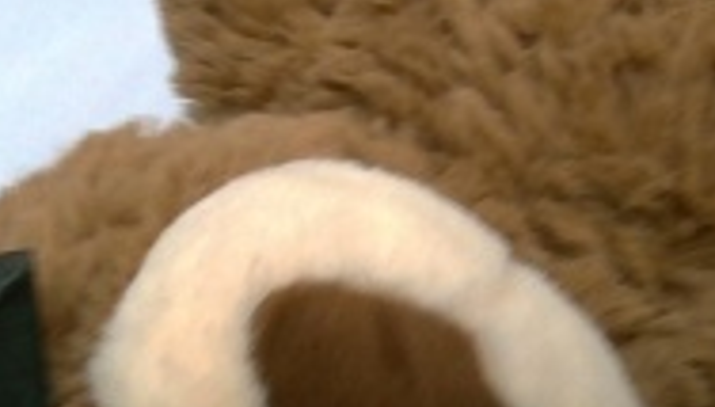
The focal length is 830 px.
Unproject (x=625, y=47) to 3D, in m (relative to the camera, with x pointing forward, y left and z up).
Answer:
(0.119, -0.038, 0.022)

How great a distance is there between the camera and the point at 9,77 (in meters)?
0.300

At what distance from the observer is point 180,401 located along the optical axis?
0.267 feet

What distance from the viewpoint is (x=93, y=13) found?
0.310 meters

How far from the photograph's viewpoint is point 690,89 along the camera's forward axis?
0.116 m

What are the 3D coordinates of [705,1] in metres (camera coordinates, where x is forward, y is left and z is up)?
(0.134, -0.056, 0.032)

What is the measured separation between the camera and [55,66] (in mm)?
298

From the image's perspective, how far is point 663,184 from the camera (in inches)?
4.41

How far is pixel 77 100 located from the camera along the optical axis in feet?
0.936

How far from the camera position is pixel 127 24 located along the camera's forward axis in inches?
11.89

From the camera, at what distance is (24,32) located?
12.36 inches

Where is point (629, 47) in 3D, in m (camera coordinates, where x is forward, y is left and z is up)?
(0.119, -0.039, 0.022)
